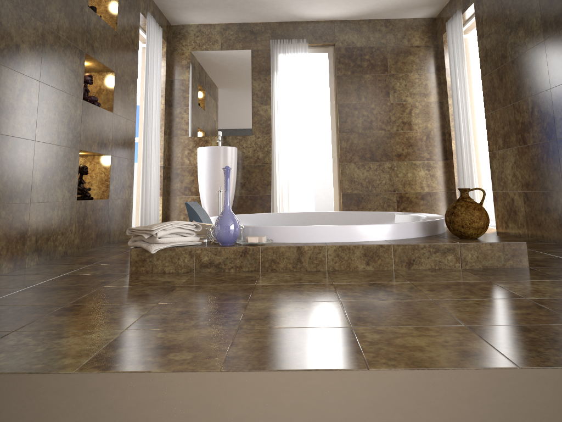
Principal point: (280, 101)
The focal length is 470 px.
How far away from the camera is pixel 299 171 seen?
560cm

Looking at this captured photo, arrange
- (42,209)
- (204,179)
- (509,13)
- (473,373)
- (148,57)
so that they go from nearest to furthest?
(473,373) < (42,209) < (509,13) < (148,57) < (204,179)

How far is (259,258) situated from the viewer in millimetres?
2398

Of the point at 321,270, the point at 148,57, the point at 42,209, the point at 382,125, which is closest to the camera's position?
the point at 321,270

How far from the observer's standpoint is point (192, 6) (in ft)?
17.9

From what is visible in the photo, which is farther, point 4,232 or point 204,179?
point 204,179

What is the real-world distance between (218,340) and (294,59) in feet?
15.6

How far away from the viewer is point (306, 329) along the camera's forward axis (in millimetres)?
1376

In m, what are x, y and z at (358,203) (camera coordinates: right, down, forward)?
(0.90, 1.19, 5.56)

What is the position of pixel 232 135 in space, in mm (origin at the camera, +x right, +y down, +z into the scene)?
(-587, 407, 5737)

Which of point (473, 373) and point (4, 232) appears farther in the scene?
point (4, 232)

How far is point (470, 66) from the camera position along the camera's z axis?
18.1 ft

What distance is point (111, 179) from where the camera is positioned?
3.93 m

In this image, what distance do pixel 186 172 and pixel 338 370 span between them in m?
4.79

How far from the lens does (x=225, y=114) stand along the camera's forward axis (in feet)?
19.0

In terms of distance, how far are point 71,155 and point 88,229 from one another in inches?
24.0

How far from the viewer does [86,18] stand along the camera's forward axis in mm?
3523

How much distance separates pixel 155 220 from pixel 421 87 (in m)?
3.44

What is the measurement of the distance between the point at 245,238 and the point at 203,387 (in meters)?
1.52

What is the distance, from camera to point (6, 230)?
249 cm

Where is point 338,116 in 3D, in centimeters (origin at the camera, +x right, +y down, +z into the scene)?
(70, 18, 575)

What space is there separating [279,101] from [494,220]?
2736 mm

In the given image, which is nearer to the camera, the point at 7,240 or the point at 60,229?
the point at 7,240
